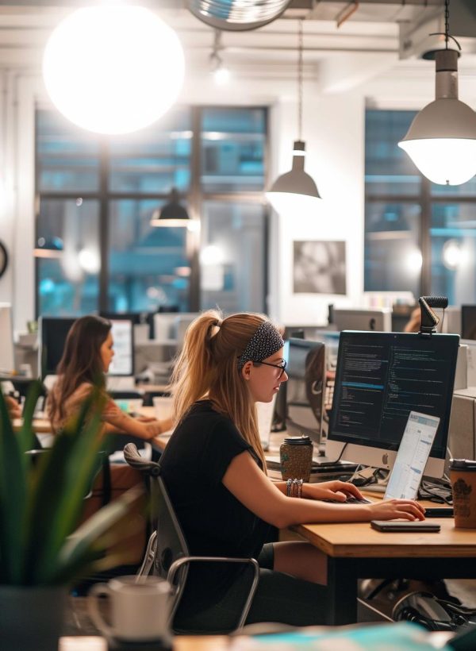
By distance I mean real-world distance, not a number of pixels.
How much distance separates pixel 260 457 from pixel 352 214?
736 cm

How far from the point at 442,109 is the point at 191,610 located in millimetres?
2066

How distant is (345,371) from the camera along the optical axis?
112 inches

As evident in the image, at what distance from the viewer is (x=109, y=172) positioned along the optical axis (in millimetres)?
9828

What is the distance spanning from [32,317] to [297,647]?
8675 mm

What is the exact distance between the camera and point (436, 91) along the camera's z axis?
3.42 meters

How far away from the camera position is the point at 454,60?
3426 millimetres

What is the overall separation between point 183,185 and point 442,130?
6779 mm

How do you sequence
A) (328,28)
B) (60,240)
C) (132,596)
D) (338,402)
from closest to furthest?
(132,596) → (338,402) → (328,28) → (60,240)

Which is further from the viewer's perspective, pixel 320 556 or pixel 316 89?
pixel 316 89

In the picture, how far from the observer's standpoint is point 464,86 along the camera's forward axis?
934 cm

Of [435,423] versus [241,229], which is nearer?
[435,423]

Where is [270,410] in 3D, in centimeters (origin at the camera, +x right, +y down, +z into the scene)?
(13, 34, 361)

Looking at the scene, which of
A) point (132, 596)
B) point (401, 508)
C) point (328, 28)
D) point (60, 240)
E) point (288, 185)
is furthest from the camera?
point (60, 240)

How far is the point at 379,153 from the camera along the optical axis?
394 inches

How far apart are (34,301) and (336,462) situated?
6794mm

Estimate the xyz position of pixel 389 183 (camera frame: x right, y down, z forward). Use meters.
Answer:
(1.70, -1.59, 10.12)

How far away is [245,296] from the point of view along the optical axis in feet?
33.6

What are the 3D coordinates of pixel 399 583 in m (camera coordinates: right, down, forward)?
(0.69, 1.10, 3.84)

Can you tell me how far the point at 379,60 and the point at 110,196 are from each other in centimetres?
324

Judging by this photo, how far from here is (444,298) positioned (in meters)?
2.68

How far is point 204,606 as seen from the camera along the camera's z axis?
2207 millimetres

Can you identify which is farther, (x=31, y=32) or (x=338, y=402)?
(x=31, y=32)
